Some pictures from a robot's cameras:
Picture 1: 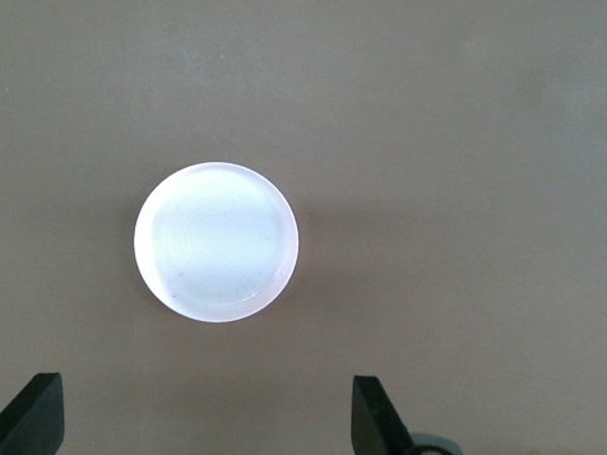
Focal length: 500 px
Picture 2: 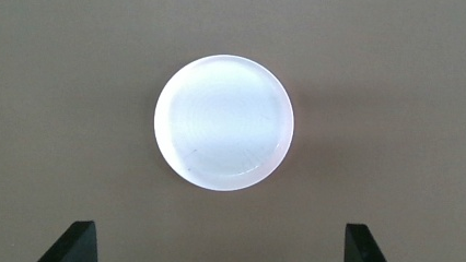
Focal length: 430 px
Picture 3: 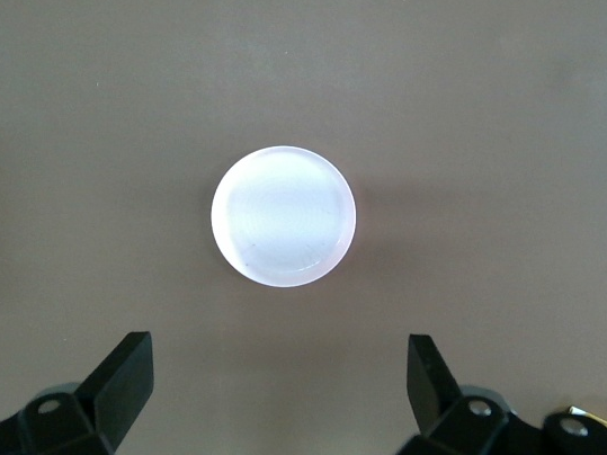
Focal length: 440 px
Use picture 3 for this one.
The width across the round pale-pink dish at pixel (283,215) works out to 18.4 centimeters.
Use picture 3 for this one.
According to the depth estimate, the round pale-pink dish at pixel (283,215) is 56.9 centimeters from the camera.
